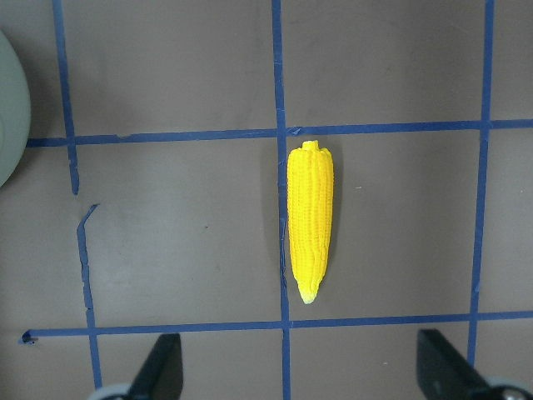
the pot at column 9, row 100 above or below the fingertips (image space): Above.
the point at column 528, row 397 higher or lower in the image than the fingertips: Lower.
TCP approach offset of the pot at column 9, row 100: 26cm.
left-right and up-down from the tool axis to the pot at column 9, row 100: Left 29cm; up 13cm.
